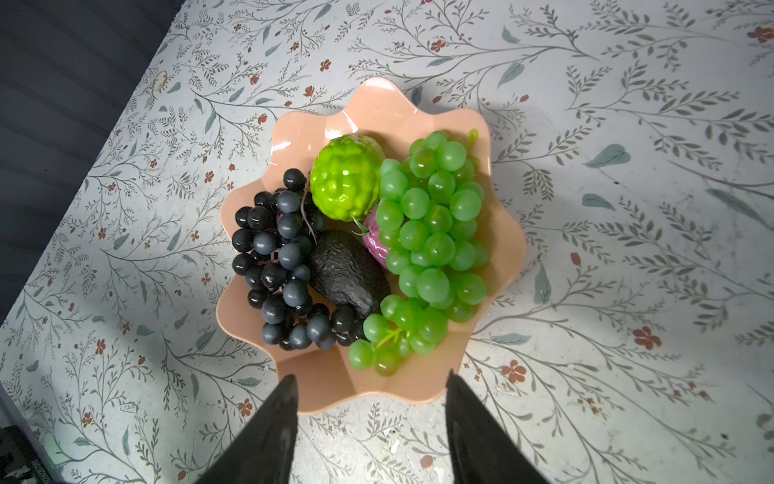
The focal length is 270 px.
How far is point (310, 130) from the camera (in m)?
0.267
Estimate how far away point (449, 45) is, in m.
0.306
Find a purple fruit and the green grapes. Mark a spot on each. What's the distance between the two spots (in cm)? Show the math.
Purple fruit: at (373, 249), depth ≈ 21.5 cm
Green grapes: at (436, 234), depth ≈ 16.5 cm
Gap in the image plane ≈ 3.9 cm
Depth gap = 21.5 - 16.5 = 5.0 cm
Distance = sqrt(gap in the image plane^2 + depth gap^2) = sqrt(3.9^2 + 5.0^2) = 6.3 cm
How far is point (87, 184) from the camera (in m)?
0.467
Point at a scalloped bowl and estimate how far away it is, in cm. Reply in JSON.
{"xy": [377, 93], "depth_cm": 24.2}
